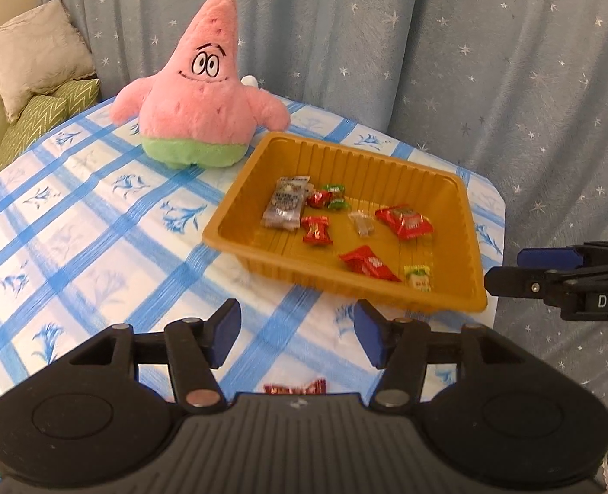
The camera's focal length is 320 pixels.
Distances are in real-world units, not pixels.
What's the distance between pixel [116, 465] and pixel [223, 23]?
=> Approximately 0.433 meters.
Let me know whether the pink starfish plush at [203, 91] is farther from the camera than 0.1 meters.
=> yep
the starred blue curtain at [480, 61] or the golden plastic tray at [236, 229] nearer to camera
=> Closer: the golden plastic tray
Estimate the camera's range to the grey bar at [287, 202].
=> I'd say 0.383 meters.
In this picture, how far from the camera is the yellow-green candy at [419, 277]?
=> Roughly 0.346 meters.
